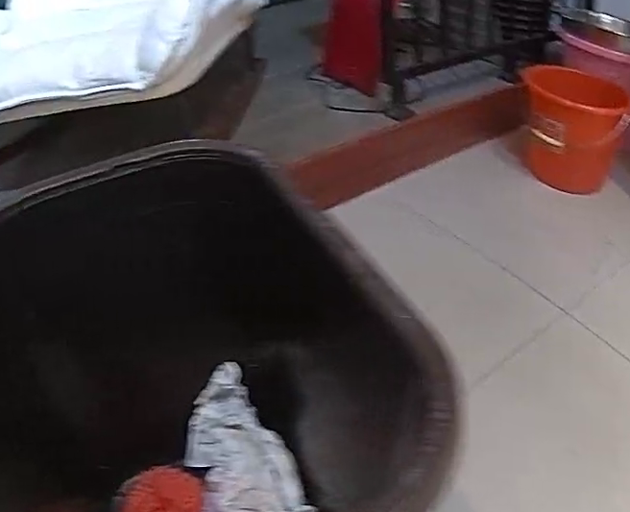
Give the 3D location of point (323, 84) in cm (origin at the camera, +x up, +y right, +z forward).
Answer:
(49.4, 3.7, 165.6)

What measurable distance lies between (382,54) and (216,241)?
1106mm

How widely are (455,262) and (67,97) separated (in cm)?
82.9

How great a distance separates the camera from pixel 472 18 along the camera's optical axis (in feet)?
4.88

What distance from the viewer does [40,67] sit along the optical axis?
3.412 feet

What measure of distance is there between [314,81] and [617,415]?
1.21 m

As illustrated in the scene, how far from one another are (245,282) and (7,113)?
0.94m

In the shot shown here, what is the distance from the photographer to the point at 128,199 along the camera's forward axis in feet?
1.23

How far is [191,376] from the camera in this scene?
1.550 feet

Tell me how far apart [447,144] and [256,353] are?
4.015ft

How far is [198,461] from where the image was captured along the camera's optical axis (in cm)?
49.1

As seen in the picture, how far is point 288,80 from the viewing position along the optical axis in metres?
1.69

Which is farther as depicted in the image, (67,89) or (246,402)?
(67,89)

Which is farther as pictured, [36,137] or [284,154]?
[36,137]

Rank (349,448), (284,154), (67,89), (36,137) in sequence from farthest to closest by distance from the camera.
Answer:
(36,137) → (284,154) → (67,89) → (349,448)

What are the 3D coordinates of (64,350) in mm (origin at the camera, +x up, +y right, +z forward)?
(-65, -180, 398)

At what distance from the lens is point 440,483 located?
0.604 feet

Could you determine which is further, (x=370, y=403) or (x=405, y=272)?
(x=405, y=272)

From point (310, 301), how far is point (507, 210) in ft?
3.73

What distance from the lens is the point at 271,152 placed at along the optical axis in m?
1.34

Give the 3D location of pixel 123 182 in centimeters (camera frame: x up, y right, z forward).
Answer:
(5.0, -12.1, 36.9)

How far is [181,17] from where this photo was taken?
3.233 ft

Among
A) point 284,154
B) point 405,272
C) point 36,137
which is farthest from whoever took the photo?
point 36,137
